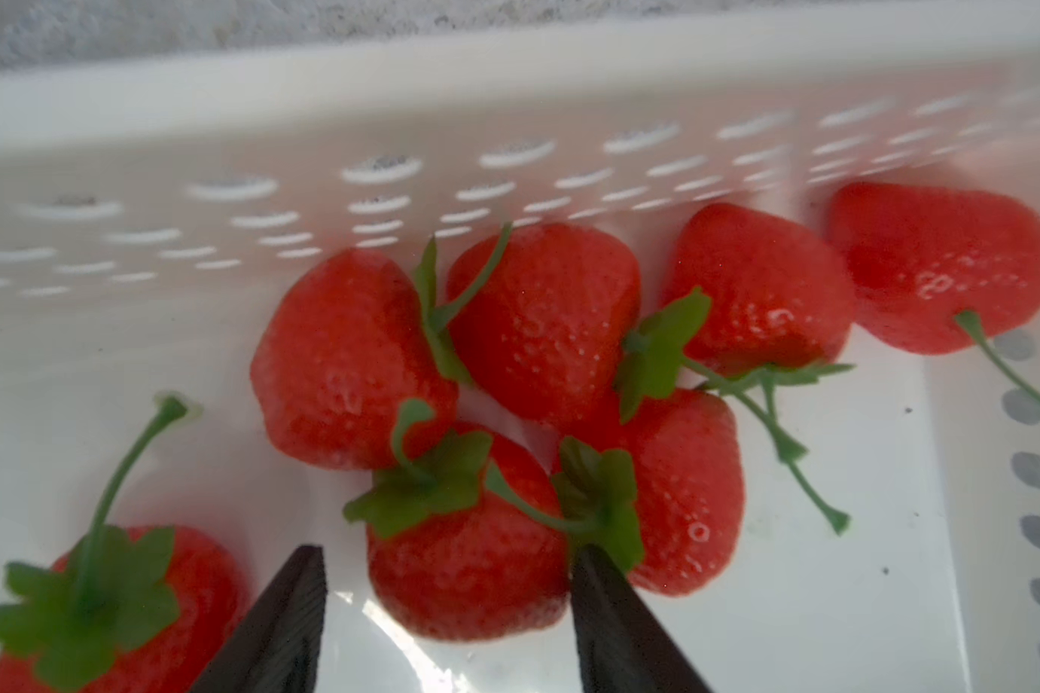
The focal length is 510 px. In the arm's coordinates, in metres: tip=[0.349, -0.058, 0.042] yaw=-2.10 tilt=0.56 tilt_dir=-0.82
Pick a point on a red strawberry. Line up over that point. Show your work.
Red strawberry: at (680, 437)
Going straight down, the gripper lands at: (450, 563)
Gap right in the image ~ 0.043 m
Gap up in the image ~ 0.022 m
Image right, in the arm's axes = (cos(yaw), sin(yaw)) = (cos(-2.10), sin(-2.10)) = (-0.505, -0.863)
Image up, in the arm's axes = (-sin(yaw), cos(yaw)) = (0.863, -0.505)
Move = gap right * image right + gap up * image up = 0.043 * (-0.505, -0.863) + 0.022 * (0.863, -0.505) = (-0.003, -0.048) m
Goal = tip + move = (0.349, -0.058) + (-0.003, -0.048) = (0.346, -0.106) m
Length of the move = sqrt((-0.003)**2 + (-0.048)**2) = 0.048 m
Already lined up (within 0.02 m)? 0.048 >= 0.02, so no
